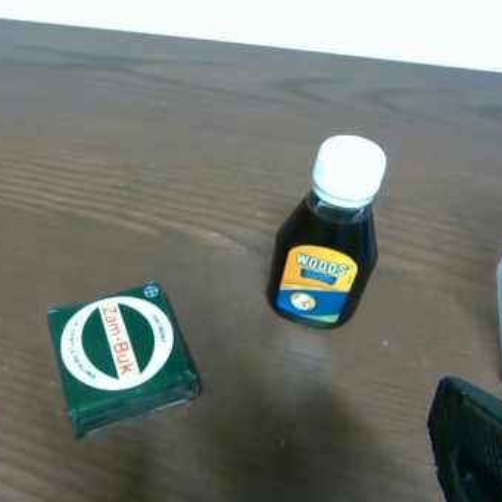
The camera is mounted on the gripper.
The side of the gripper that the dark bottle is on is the right.
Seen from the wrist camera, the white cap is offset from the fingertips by 7.2cm to the right.
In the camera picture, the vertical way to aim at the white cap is up.
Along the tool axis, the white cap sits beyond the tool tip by 13.9cm.
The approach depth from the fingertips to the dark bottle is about 14.1cm.
